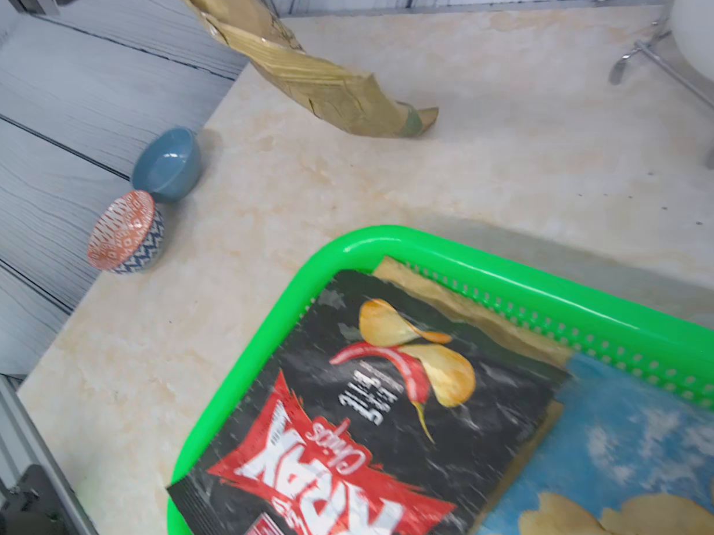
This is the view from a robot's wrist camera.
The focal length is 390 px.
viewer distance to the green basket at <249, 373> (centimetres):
27.3
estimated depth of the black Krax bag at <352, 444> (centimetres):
21.8
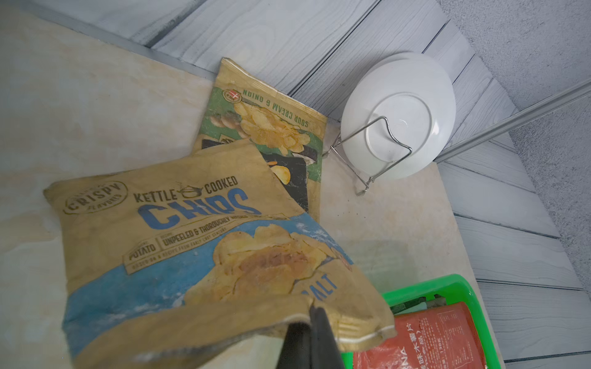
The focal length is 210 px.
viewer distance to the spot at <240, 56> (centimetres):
32.3
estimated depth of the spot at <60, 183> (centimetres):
19.6
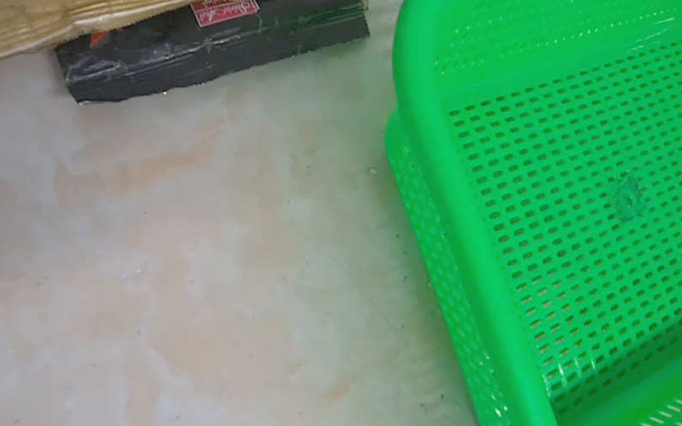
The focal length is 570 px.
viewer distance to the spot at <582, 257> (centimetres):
34.1
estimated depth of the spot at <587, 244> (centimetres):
34.3
